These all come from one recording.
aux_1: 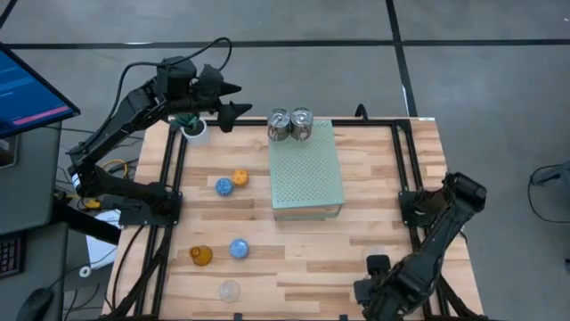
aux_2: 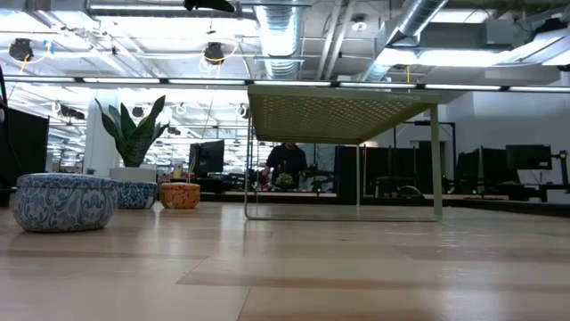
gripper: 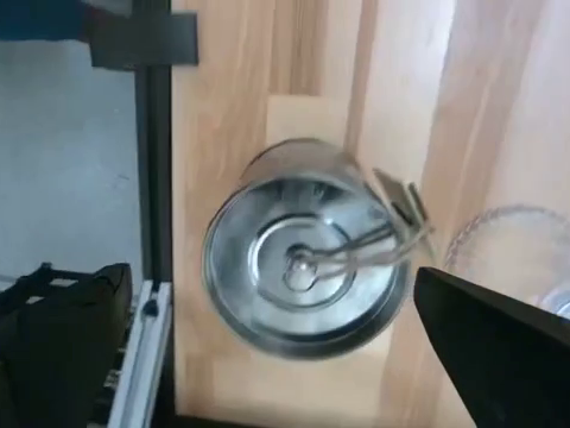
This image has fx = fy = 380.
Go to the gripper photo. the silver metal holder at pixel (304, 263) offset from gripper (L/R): right 0.5 inches
